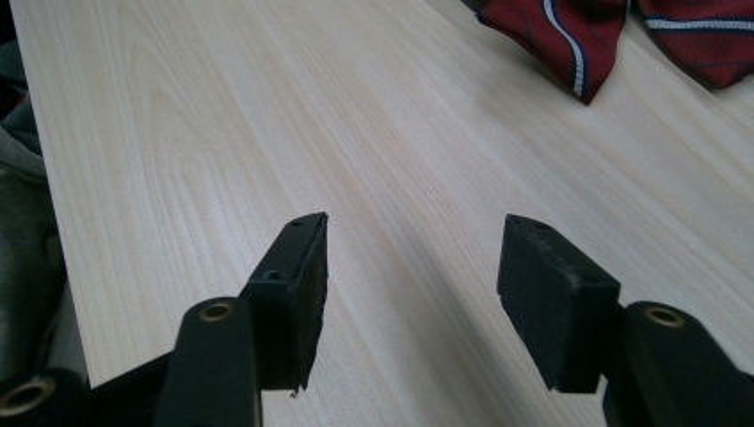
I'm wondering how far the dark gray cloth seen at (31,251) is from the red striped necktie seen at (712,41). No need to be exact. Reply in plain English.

The distance separating the red striped necktie seen at (712,41) and the dark gray cloth seen at (31,251) is roughly 38 cm.

